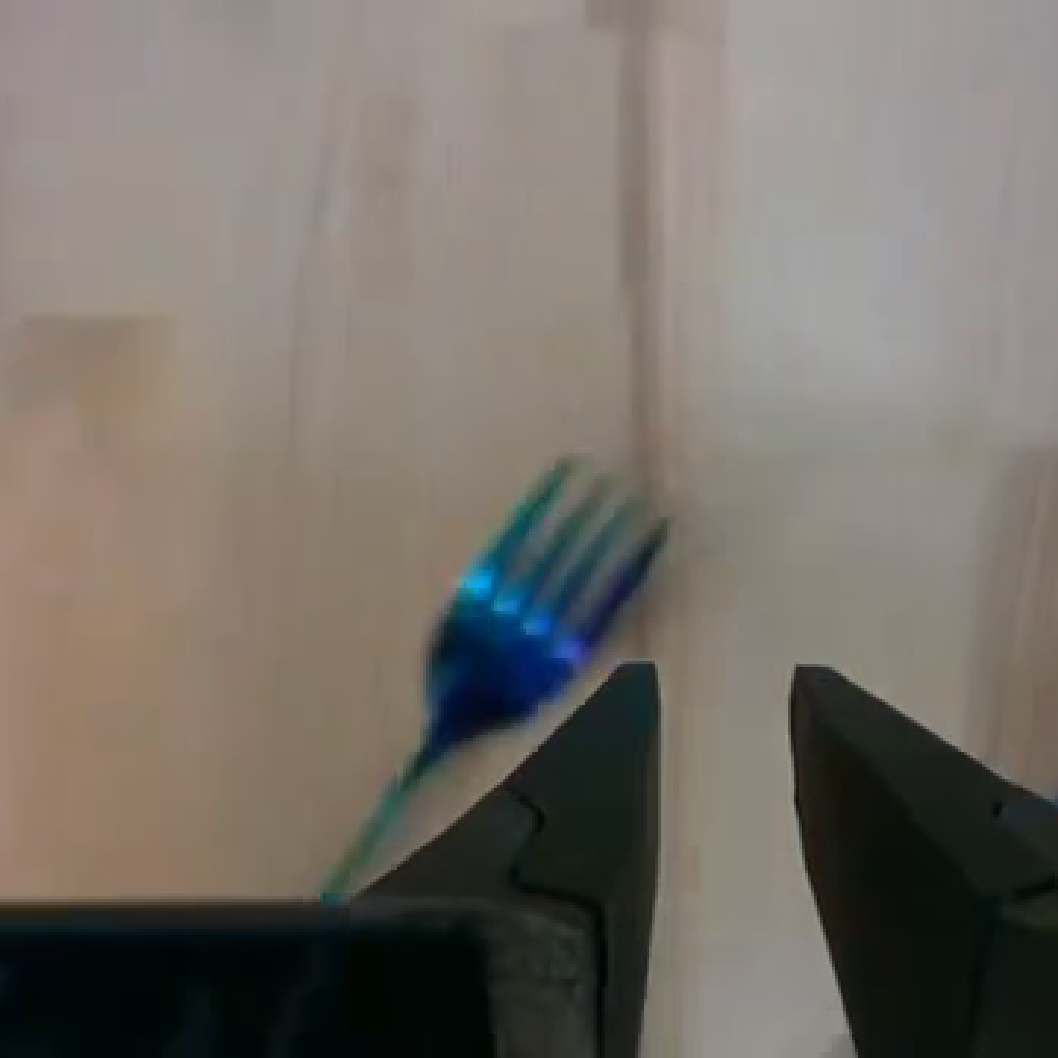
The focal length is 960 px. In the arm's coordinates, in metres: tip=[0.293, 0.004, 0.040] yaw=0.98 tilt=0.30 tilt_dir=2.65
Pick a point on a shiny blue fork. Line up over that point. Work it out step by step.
Shiny blue fork: at (551, 586)
Going straight down, the gripper lands at: (711, 637)
Offset right in the picture ≈ -0.027 m
Offset up in the picture ≈ 0.008 m
Picture right, in the arm's axes = (cos(yaw), sin(yaw)) = (cos(0.98), sin(0.98)) = (0.557, 0.830)
Picture up, in the arm's axes = (-sin(yaw), cos(yaw)) = (-0.830, 0.557)
Move = offset right × picture right + offset up × picture up = -0.027 × (0.557, 0.830) + 0.008 × (-0.830, 0.557) = (-0.022, -0.018) m
Target = tip + move = (0.293, 0.004) + (-0.022, -0.018) = (0.271, -0.014) m
Distance to move = √((-0.022)² + (-0.018)²) = 0.028 m
Already lined up (within 0.02 m)? 0.028 ≥ 0.02, so no
